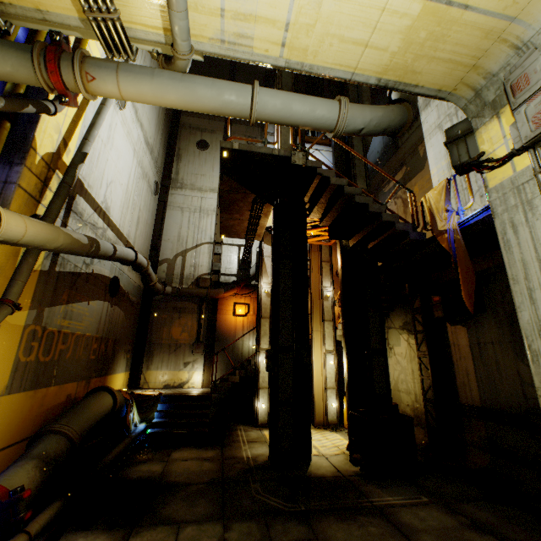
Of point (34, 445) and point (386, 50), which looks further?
point (34, 445)

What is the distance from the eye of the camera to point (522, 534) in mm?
4641

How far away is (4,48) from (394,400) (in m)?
14.5

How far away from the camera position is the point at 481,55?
4012 millimetres

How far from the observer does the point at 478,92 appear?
4.39 meters

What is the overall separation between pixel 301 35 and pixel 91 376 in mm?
10846

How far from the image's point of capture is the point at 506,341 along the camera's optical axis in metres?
7.11

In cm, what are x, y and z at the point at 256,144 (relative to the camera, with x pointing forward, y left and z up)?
(1839, 95, 859)

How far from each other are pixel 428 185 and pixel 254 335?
10646mm

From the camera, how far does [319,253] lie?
45.0ft

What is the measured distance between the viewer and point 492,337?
7496 millimetres

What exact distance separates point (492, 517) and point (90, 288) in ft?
37.1

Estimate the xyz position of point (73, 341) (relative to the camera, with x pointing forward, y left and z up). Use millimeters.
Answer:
(7836, 5718, -2069)

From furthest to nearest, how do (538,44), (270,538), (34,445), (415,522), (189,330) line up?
(189,330), (34,445), (415,522), (270,538), (538,44)

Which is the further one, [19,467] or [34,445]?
[34,445]

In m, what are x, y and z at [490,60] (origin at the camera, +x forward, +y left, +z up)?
(4.04, -3.29, 3.14)

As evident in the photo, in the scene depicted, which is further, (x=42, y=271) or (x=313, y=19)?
(x=42, y=271)

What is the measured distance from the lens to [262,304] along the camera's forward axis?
12672mm

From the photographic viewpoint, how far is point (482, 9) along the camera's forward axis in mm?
3488

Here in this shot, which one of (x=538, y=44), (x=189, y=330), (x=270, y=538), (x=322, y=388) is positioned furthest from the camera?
(x=189, y=330)

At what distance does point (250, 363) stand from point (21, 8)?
12.1 m

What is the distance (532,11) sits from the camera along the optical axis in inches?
137

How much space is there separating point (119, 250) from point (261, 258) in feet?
22.4
